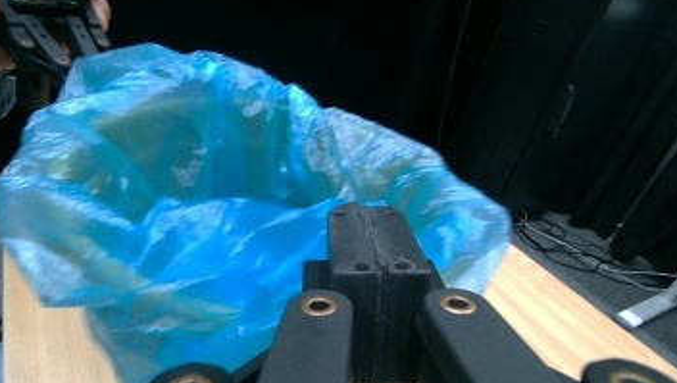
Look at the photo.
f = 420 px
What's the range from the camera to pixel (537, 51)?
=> 1.55 metres.
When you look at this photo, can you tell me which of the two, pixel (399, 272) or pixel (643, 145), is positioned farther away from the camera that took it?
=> Pixel (643, 145).
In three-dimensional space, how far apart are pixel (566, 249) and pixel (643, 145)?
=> 0.57 metres.
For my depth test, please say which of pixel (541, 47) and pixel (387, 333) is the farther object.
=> Pixel (541, 47).
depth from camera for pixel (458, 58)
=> 1.68 metres.
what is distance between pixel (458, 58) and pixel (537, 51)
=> 0.28 metres.
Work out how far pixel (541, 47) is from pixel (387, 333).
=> 1.72 metres.
